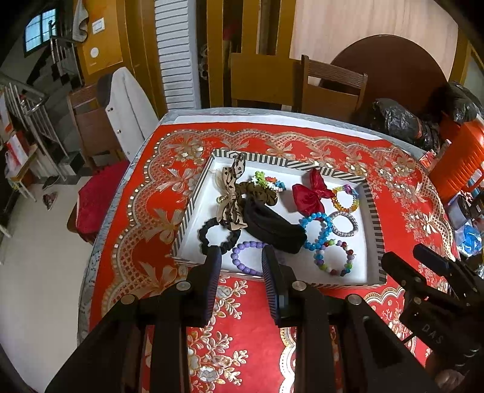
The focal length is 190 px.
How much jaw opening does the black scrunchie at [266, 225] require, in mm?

46 mm

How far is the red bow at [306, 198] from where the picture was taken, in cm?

30.5 cm

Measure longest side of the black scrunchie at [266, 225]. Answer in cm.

9.9 cm

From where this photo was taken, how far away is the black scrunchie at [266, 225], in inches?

10.2 in

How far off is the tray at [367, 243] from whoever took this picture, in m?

0.283 m

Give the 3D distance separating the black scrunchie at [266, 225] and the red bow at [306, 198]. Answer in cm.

9.7 cm

